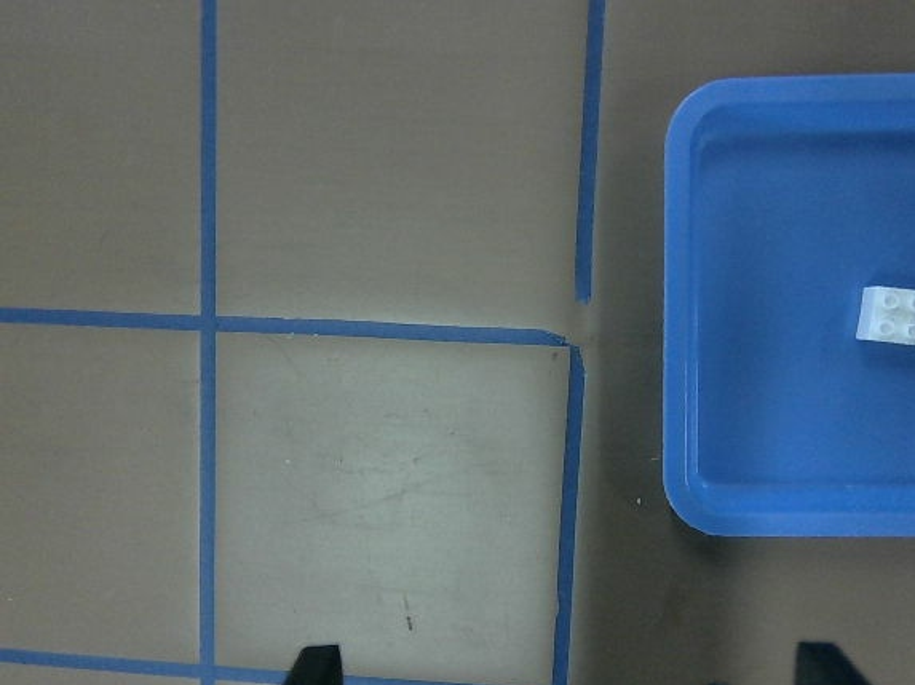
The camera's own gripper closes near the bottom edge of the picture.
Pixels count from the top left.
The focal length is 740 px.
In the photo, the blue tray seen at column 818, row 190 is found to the right of the gripper.
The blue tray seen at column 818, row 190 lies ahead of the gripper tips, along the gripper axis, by 31 cm.
